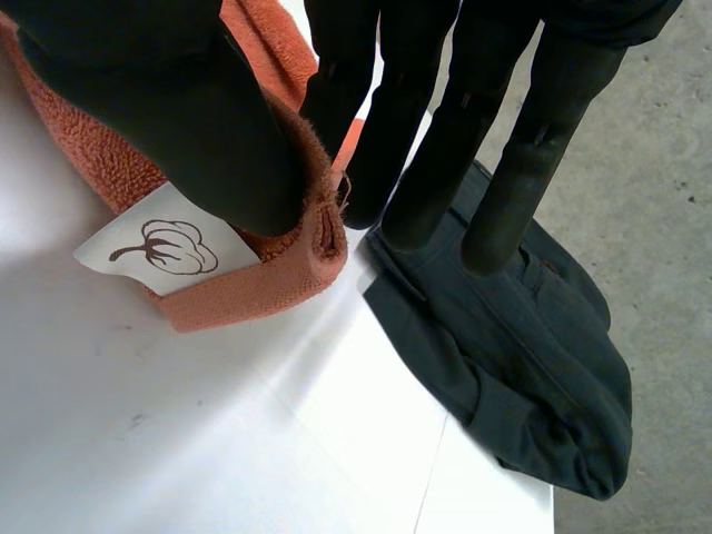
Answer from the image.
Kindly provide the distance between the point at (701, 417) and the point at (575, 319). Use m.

0.588

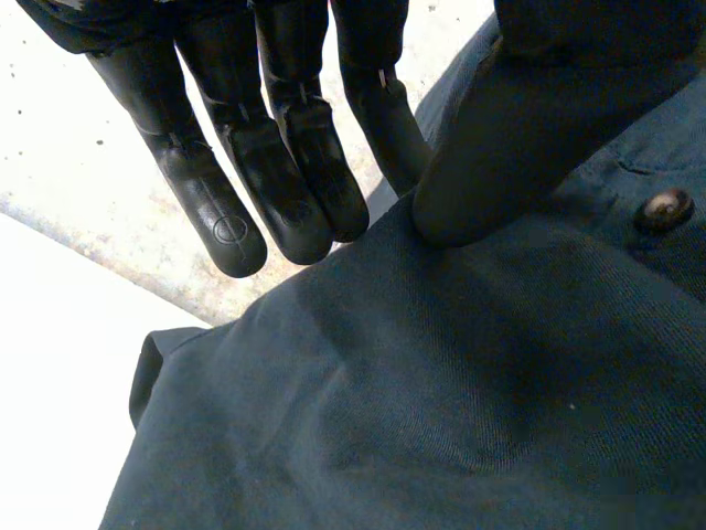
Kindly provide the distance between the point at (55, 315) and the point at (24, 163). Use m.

0.174

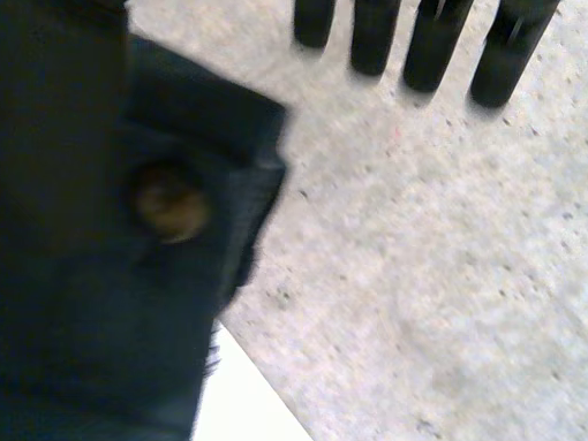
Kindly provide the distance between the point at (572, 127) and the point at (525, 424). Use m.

0.321

